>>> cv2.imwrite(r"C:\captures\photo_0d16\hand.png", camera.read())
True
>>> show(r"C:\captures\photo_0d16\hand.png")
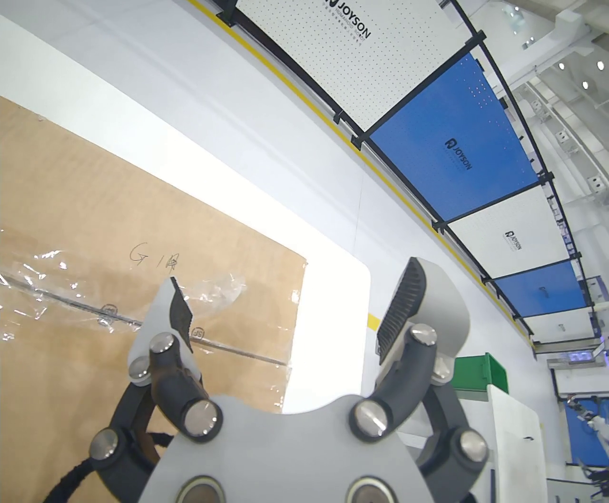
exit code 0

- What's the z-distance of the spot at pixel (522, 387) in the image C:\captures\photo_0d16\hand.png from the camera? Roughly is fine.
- 2.9 m
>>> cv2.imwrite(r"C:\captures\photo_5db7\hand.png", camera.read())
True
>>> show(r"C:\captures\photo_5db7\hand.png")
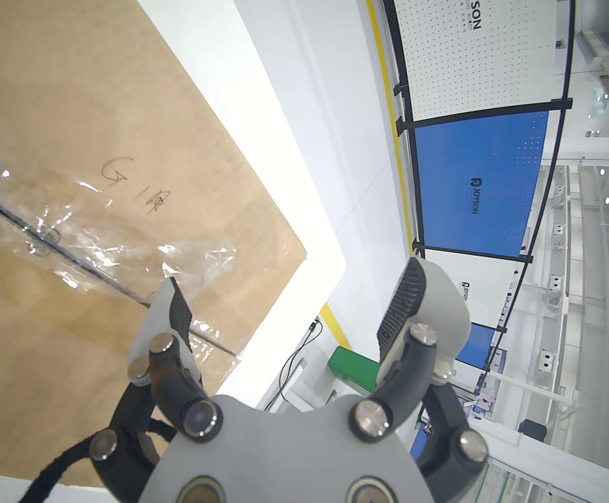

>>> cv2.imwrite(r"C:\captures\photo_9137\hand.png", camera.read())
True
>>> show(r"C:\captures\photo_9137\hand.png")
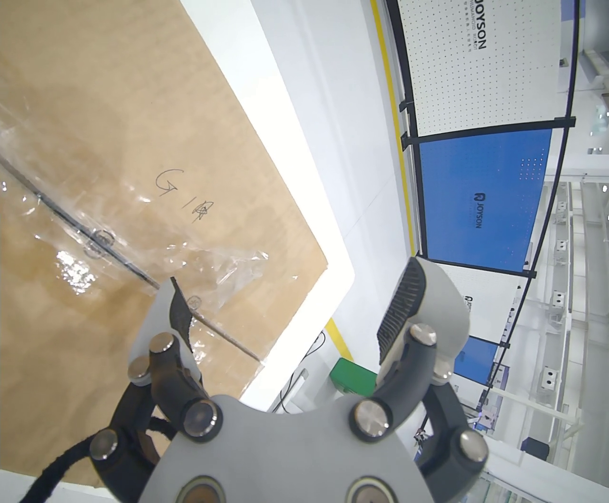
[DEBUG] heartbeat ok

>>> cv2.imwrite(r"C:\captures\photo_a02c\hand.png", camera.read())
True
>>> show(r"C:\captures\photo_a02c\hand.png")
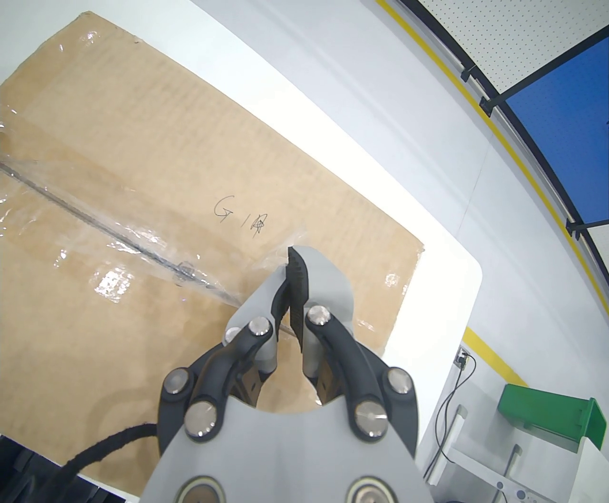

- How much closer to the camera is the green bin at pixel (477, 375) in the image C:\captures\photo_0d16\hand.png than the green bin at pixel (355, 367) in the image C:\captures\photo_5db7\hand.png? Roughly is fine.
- 0.4 m
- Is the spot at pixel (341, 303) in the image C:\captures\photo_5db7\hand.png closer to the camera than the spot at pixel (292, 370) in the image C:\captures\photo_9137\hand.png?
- no
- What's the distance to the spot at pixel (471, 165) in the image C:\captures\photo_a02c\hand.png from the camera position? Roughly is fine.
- 1.5 m
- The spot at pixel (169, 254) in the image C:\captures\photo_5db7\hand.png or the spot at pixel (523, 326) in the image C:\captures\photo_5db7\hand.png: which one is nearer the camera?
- the spot at pixel (169, 254) in the image C:\captures\photo_5db7\hand.png
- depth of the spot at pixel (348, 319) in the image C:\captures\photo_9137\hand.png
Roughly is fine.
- 1.9 m
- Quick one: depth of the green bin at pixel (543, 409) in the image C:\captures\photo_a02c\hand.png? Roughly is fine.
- 1.2 m
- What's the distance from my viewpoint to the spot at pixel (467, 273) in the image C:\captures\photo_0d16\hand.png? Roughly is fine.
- 2.9 m
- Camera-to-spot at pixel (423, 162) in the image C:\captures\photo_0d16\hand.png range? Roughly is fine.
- 2.3 m
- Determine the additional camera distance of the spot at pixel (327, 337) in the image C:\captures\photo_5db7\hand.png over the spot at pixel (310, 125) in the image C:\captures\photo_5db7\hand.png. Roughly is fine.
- 0.5 m
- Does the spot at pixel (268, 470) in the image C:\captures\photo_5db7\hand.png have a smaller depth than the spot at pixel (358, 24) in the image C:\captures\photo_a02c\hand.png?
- yes
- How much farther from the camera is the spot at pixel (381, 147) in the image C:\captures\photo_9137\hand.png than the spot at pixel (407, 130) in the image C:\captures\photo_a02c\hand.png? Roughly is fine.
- 0.5 m
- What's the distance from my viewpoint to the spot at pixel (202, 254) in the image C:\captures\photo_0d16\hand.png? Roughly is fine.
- 0.2 m
